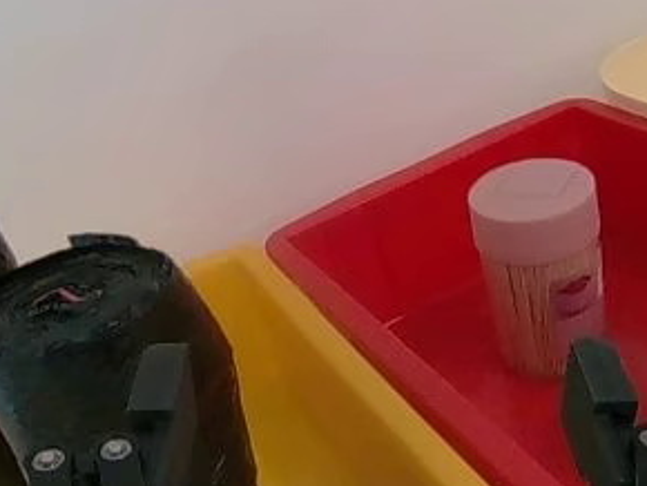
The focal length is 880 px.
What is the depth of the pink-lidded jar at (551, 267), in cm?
35.7
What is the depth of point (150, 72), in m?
0.41
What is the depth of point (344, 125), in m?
0.47
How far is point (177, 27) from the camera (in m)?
0.41
